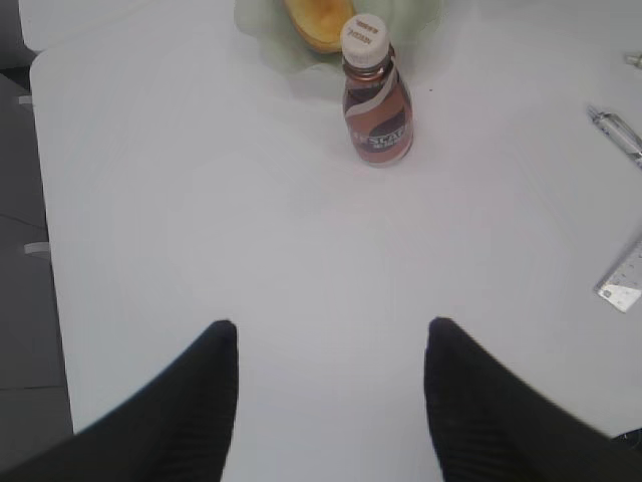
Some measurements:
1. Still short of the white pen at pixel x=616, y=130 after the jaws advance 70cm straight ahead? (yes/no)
no
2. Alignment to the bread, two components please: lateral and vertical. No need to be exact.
left 1cm / up 8cm
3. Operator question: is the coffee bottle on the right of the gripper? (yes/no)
yes
